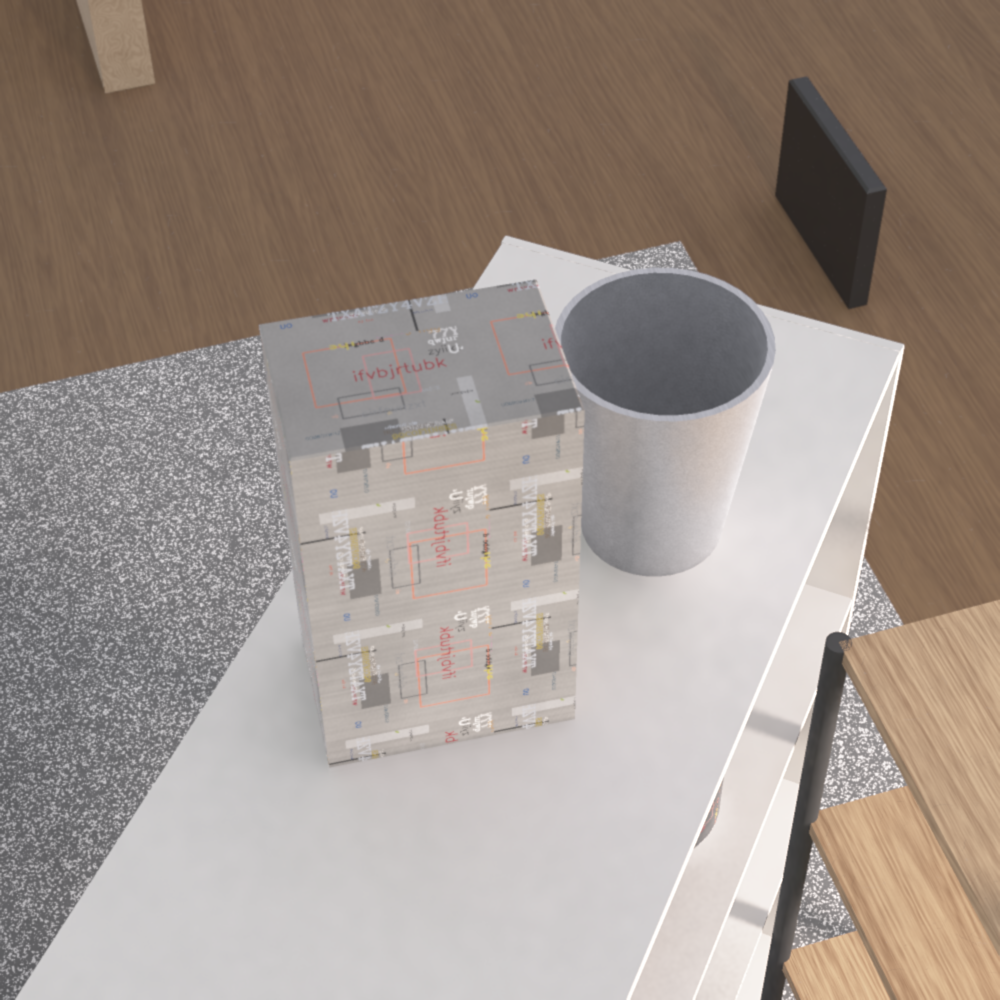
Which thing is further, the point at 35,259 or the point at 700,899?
the point at 35,259

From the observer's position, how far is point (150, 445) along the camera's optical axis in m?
1.621

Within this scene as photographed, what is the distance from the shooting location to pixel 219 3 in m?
3.464

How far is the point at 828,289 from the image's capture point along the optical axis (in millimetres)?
2959

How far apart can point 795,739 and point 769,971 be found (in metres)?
0.223

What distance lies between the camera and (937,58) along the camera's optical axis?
10.950 feet

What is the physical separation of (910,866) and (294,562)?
425 millimetres

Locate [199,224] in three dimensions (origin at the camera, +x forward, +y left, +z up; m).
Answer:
(3.071, 0.462, 0.424)

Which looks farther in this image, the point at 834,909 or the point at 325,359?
the point at 834,909

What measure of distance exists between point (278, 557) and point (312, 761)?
78.5 cm

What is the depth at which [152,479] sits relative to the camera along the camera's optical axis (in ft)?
5.237

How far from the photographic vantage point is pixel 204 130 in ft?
10.587

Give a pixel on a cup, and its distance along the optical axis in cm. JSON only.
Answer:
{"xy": [672, 369], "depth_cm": 82.2}

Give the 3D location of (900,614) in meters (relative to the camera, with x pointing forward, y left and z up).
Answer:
(2.548, -0.511, -0.146)

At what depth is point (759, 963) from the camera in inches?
51.14

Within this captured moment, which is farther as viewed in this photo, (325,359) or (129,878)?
(129,878)

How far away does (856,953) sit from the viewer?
113.8 cm

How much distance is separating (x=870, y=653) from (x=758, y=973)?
1.455 ft
